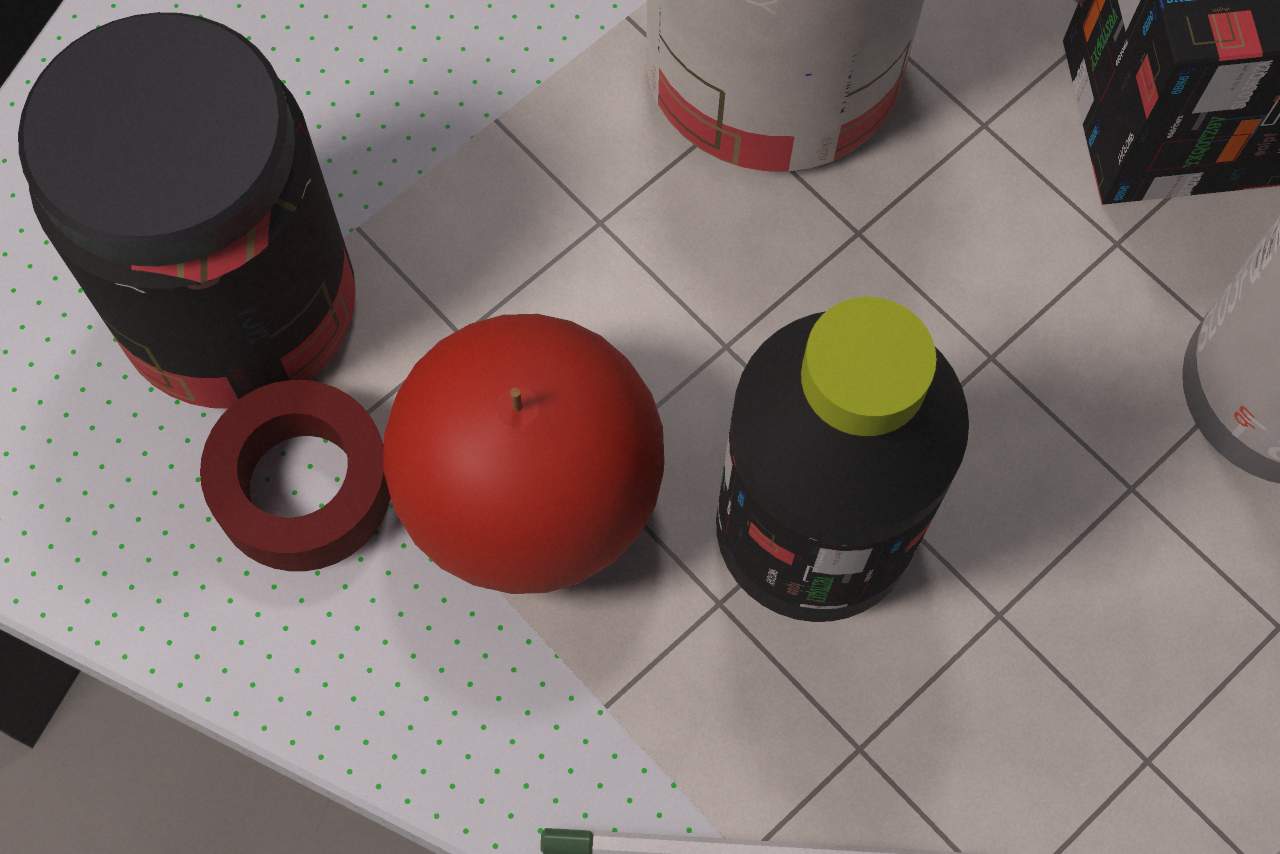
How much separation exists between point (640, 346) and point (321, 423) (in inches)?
3.95

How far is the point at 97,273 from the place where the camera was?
0.462 m

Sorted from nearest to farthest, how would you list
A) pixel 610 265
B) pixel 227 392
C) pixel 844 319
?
pixel 844 319 < pixel 227 392 < pixel 610 265

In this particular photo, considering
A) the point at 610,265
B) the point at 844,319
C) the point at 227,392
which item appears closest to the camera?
the point at 844,319

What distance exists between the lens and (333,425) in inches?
20.67

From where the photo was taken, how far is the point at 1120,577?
530 mm

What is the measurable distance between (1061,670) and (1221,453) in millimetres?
86

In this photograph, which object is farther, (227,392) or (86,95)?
(227,392)

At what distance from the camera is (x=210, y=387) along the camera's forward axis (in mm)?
525

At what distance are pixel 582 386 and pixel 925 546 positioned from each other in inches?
4.89

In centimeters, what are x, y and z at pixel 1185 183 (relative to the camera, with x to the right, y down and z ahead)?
(17.2, -7.7, 56.6)

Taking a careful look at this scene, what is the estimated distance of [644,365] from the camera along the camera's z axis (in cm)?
55.3

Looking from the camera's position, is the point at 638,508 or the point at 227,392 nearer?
the point at 638,508

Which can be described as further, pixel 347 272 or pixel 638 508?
pixel 347 272

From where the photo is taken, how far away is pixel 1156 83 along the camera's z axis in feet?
1.681

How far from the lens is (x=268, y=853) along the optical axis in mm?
1305

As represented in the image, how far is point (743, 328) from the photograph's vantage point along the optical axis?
55.8 cm

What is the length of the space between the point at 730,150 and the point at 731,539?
132 mm

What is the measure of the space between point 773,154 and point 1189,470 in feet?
0.523

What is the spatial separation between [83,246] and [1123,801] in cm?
32.0

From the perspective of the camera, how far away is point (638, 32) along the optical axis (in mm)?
595

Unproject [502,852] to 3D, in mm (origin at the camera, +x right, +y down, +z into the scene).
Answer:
(-38, 119, 501)

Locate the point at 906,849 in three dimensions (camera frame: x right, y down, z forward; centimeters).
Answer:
(7.4, 11.7, 49.8)
